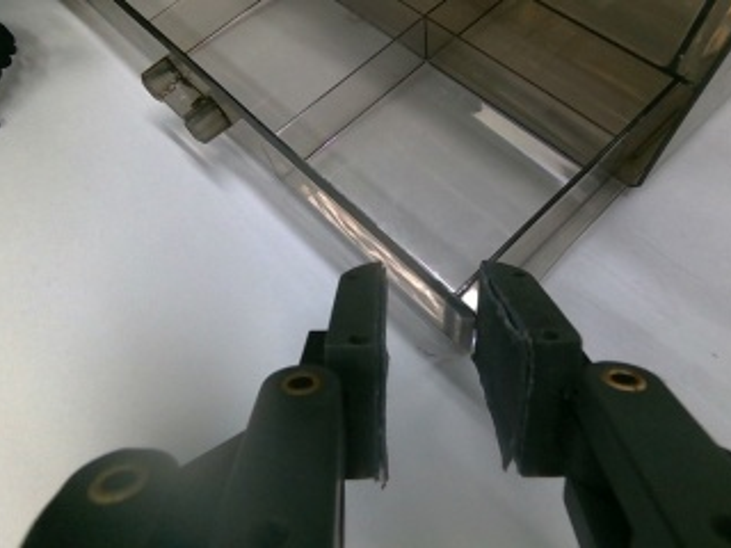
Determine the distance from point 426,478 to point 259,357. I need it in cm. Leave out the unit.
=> 5.3
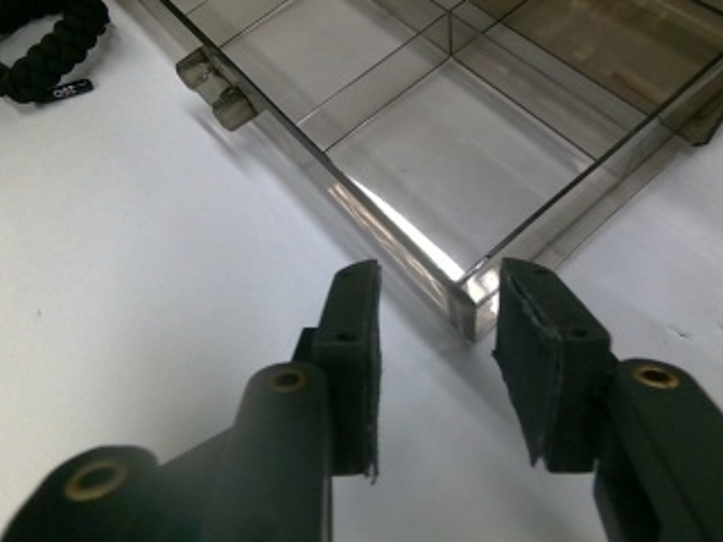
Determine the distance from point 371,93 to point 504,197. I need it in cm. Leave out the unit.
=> 6.2
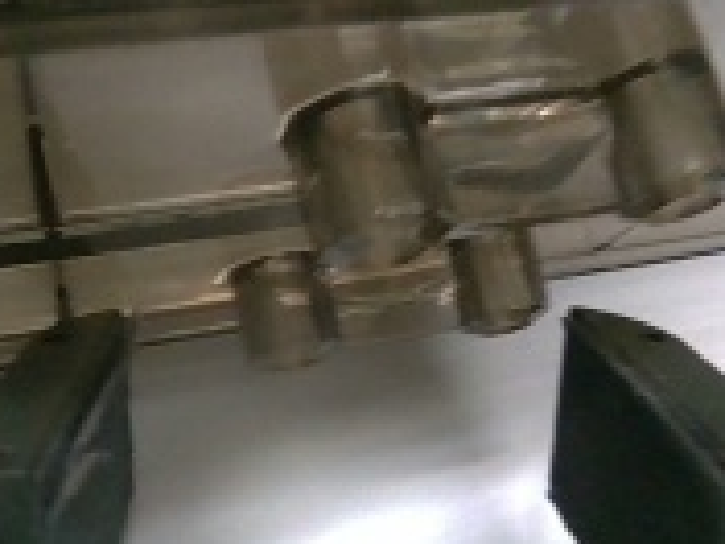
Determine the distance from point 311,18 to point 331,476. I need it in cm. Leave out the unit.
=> 6.9
